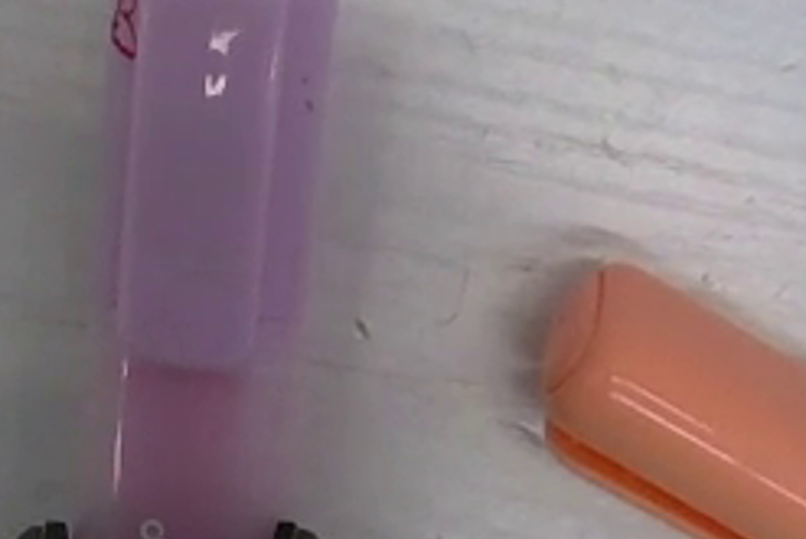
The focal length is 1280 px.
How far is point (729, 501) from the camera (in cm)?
13.2
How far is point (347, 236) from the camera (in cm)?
14.5
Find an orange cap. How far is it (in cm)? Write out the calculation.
Location: (677, 409)
Endpoints: (684, 526), (779, 355)
Apparent size = √((779 - 684)² + (526 - 355)²) = 196 px
True size ≈ 2.1 cm
Distance = focal length · true size / apparent size = 1280 · 2.1 / 196 = 13.7 cm
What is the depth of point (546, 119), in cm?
14.2
